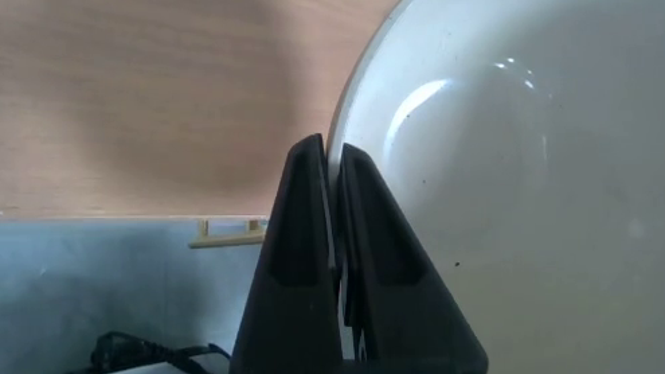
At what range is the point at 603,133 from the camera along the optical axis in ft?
0.544

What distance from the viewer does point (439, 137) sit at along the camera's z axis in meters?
0.164

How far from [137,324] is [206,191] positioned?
2.688 ft

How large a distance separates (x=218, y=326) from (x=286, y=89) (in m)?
0.883

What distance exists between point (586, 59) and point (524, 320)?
93mm

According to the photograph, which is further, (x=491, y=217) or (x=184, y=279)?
(x=184, y=279)

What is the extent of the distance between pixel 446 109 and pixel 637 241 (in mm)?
81

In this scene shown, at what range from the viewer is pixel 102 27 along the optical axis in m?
0.170

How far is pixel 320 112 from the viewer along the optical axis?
0.243 metres

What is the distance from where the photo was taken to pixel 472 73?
0.525ft

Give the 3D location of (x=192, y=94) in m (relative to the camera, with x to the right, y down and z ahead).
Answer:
(-0.063, -0.042, 0.192)

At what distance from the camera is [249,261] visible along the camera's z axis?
104.4 cm

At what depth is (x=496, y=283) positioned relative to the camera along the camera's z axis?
6.60 inches

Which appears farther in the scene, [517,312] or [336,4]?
[336,4]

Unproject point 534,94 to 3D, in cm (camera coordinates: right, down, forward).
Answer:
(7.4, -3.4, 16.6)

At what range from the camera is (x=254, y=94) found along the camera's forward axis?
0.215 m

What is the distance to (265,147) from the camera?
21.3 centimetres

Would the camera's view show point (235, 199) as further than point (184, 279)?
No

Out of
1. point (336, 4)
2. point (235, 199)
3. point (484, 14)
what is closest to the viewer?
point (484, 14)

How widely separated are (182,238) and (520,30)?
89.5 centimetres

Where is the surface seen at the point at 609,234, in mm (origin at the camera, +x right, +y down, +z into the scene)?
(99, 17, 166)

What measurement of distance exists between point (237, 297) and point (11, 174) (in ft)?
3.057

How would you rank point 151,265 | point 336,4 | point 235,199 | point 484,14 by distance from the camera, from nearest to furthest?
point 484,14 < point 235,199 < point 336,4 < point 151,265
